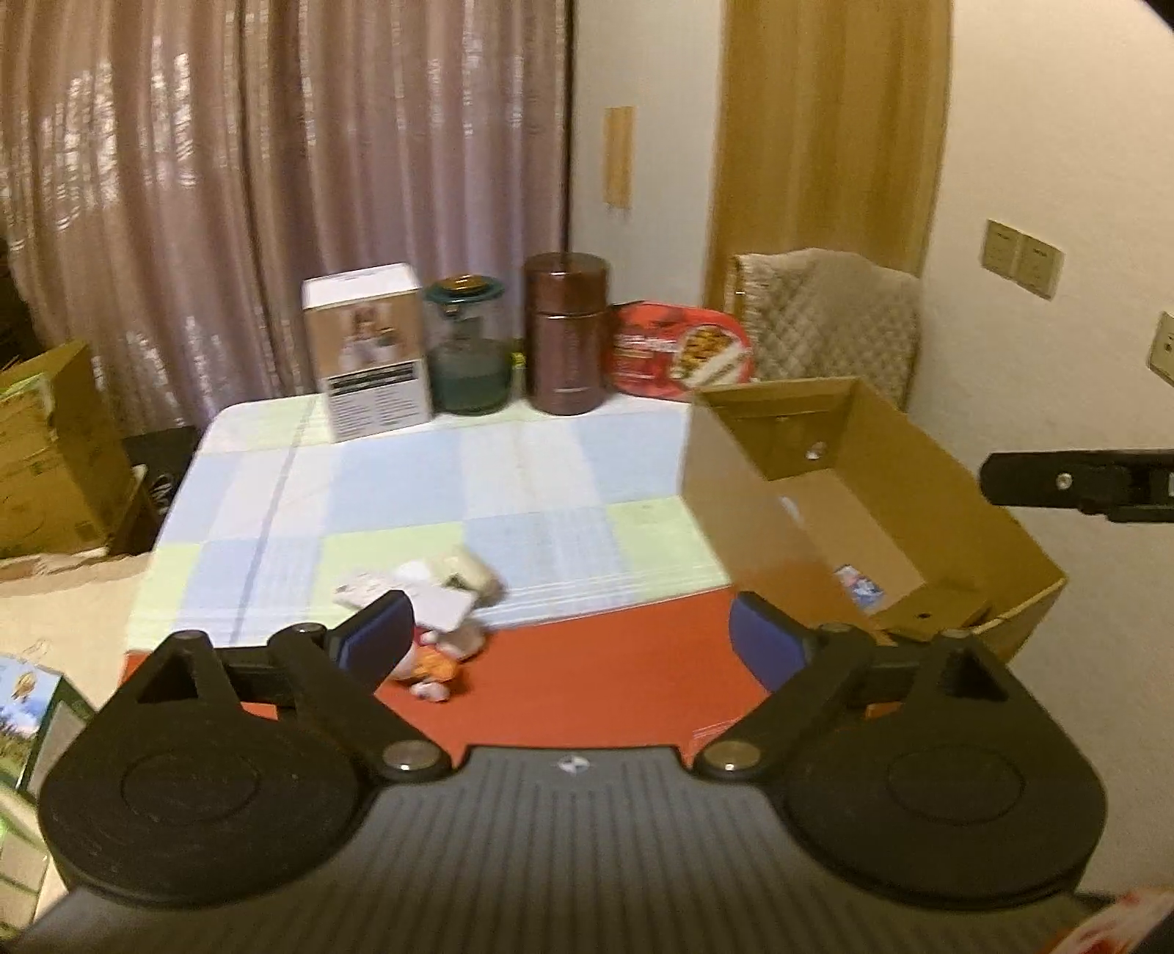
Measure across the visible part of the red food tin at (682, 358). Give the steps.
True size ≈ 13.1 cm
Opposite edges: (681, 401), (684, 306)
Size in pixels = sqrt((684 - 681)^2 + (401 - 306)^2) = 95 px
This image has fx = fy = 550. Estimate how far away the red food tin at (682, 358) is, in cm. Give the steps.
Depth = focal length * true size / size in pixels = 550 * 13.1 / 95 = 75.8 cm
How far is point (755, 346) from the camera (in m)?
0.803
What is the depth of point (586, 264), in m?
0.646
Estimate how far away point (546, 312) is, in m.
0.649
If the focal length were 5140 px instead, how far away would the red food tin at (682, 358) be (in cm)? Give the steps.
Depth = focal length * true size / size in pixels = 5140 * 13.1 / 95 = 708.8 cm
